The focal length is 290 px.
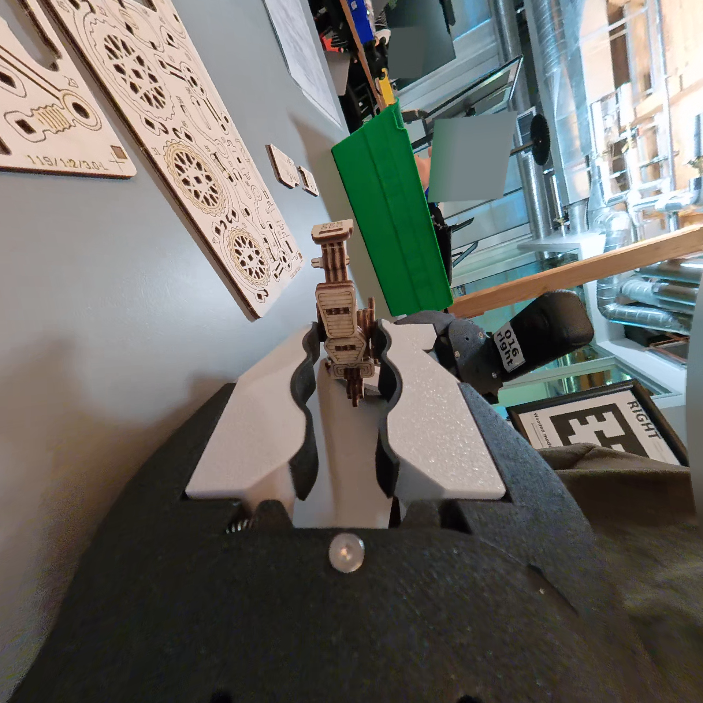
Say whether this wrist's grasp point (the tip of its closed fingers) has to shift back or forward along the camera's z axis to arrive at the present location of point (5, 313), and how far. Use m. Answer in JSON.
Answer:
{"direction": "back", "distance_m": 0.082}

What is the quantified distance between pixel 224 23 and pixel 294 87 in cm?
13.5

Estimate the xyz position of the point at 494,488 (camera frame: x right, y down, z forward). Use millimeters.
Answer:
(31, 30, 64)

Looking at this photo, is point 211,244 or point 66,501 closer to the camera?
point 66,501

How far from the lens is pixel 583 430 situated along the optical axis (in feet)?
2.398

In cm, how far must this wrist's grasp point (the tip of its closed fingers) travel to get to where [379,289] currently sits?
34.0

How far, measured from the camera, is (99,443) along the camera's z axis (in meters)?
0.081

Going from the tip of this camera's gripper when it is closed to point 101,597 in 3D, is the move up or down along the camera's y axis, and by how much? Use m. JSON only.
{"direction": "down", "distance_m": 0.055}

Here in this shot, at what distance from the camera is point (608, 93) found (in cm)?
332.2

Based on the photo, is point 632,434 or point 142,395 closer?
point 142,395

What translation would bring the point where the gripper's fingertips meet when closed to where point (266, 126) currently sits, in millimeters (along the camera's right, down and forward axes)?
(-68, -165, 83)

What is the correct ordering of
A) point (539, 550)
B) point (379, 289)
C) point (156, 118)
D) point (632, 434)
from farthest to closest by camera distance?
1. point (632, 434)
2. point (379, 289)
3. point (156, 118)
4. point (539, 550)

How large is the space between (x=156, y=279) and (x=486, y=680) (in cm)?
13.4

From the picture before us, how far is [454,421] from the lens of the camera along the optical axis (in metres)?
0.080

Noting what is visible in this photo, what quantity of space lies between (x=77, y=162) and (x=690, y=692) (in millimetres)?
401

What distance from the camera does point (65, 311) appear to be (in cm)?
8.2

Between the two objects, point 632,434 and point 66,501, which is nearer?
point 66,501

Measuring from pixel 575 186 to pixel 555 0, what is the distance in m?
2.143

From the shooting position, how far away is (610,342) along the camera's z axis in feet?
12.268

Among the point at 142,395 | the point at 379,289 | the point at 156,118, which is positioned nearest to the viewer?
the point at 142,395

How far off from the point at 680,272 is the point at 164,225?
3.359 metres

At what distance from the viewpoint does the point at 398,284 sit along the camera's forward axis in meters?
0.477

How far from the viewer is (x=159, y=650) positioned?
4.0 cm

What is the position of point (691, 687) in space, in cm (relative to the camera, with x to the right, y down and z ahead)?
(20.6, 20.3, 17.9)

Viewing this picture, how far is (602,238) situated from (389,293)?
434.1cm

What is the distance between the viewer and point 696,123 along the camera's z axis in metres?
1.964

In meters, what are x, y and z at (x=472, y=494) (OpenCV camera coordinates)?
(0.026, 0.031, 0.063)
